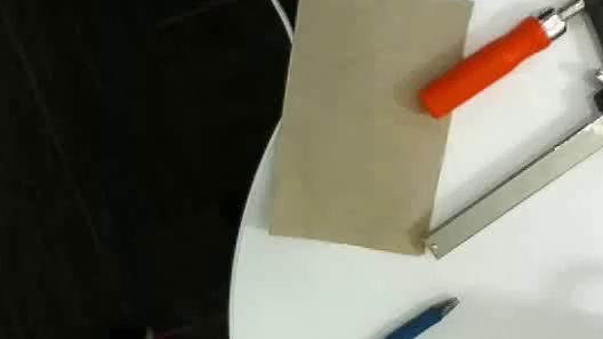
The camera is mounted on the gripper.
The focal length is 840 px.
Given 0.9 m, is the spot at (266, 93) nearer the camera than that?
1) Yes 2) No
2

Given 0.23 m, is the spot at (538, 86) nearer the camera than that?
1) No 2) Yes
1

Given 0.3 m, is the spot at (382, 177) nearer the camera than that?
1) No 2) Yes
1

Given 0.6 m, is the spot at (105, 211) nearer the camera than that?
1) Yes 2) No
2

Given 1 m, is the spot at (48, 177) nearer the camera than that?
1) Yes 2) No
2

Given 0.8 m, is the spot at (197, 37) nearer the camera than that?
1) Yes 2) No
2

